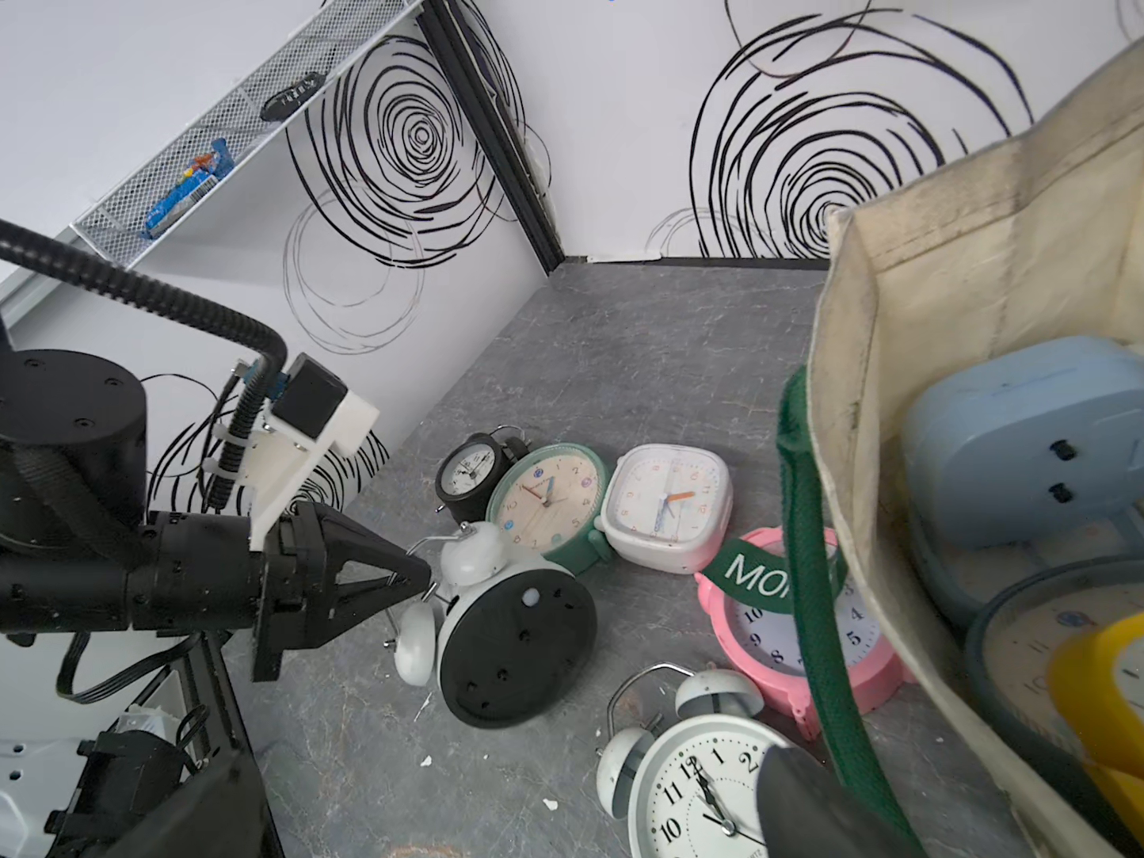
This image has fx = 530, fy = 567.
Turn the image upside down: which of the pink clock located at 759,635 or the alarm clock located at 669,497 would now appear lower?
the alarm clock

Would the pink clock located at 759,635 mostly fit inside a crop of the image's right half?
yes

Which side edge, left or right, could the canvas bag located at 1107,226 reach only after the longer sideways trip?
left

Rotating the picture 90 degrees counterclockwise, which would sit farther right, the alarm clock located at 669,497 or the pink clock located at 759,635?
the pink clock

